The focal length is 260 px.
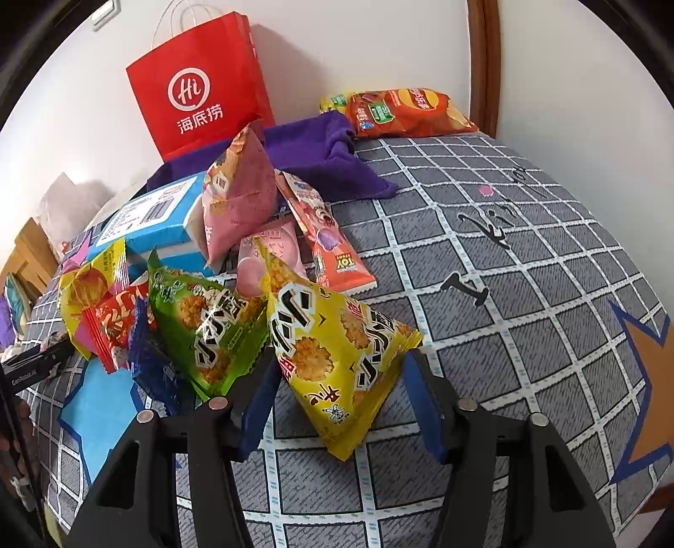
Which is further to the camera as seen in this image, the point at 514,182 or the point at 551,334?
the point at 514,182

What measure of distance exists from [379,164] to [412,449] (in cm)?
27.1

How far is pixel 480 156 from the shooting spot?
275 mm

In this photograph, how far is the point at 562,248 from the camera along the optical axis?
0.153 meters

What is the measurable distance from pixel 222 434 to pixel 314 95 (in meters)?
0.576

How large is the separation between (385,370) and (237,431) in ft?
0.202

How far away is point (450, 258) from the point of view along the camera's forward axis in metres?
0.162

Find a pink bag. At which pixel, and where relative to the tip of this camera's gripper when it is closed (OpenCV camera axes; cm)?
[240,198], offset (-6.8, -9.4, 2.3)

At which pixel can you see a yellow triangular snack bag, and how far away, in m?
(337, 346), 0.087 m

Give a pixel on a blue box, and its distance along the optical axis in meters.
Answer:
[156, 224], 0.150 meters

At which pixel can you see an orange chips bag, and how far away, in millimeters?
(405, 112), 307 millimeters

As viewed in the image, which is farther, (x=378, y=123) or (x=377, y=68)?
(x=377, y=68)

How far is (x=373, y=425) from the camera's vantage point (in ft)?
0.336

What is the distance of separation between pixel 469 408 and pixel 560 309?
0.378 feet

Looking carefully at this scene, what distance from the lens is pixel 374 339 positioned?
9.6 cm

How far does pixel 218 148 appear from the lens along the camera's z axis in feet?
1.170

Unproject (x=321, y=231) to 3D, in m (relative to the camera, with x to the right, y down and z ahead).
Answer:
(-0.014, -0.037, 0.169)

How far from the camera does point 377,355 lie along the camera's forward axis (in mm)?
96

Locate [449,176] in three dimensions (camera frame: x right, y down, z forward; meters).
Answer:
(0.110, -0.113, 0.234)

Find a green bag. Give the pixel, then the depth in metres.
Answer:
(207, 325), 0.113 metres

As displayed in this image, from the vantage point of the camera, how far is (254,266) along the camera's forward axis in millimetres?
157

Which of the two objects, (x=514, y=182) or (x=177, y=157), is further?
(x=177, y=157)
